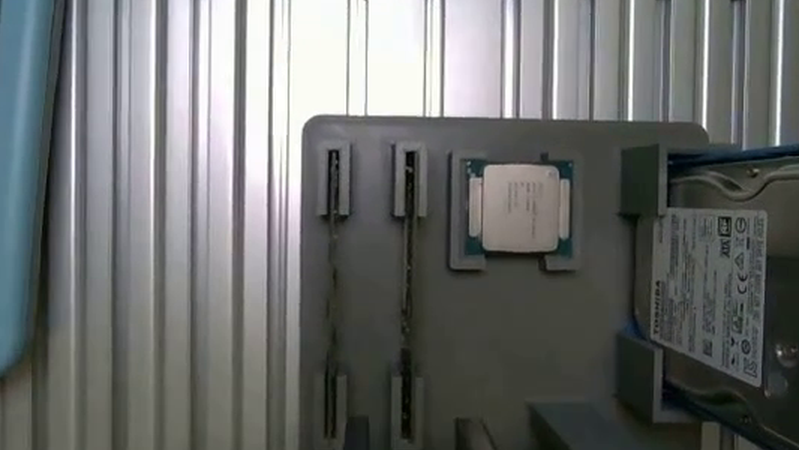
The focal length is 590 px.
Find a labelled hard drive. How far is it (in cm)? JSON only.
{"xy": [744, 258], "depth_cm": 21.2}
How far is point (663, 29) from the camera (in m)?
0.313
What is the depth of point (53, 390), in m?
0.298
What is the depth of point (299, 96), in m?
0.302
